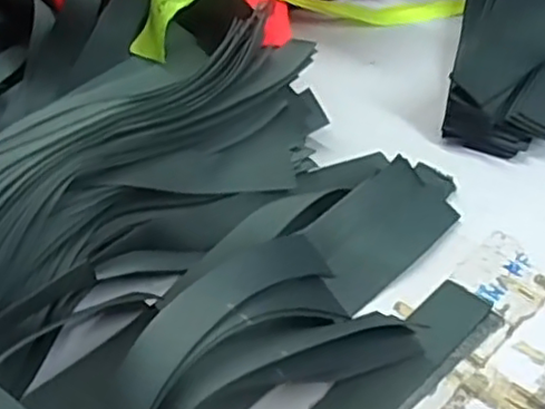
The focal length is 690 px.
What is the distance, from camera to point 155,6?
25.07 inches

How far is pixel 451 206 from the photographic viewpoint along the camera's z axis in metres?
0.591

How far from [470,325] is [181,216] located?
0.754 ft

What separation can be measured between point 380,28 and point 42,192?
0.423m

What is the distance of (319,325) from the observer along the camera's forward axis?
48.2cm

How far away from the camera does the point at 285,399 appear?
48.5 cm

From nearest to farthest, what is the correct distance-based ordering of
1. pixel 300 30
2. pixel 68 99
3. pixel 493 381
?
pixel 493 381 < pixel 68 99 < pixel 300 30

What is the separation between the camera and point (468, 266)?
1.839 ft

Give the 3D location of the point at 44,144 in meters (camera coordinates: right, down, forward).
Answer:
(-0.181, -0.048, 0.528)

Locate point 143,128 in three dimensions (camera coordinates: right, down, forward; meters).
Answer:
(-0.103, -0.060, 0.538)

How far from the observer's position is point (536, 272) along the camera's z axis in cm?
55.6

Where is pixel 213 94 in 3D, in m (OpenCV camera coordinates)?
(-0.051, -0.094, 0.582)

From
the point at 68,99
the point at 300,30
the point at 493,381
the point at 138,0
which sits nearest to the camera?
the point at 493,381

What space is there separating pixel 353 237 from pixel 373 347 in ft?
0.309

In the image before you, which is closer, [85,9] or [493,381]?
[493,381]

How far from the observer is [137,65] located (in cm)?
65.4

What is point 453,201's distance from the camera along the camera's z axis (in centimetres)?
59.5

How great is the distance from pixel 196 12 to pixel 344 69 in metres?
0.159

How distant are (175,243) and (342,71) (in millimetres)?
264

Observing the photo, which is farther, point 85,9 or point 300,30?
point 300,30

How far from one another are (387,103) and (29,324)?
1.289ft

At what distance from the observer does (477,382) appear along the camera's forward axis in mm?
500
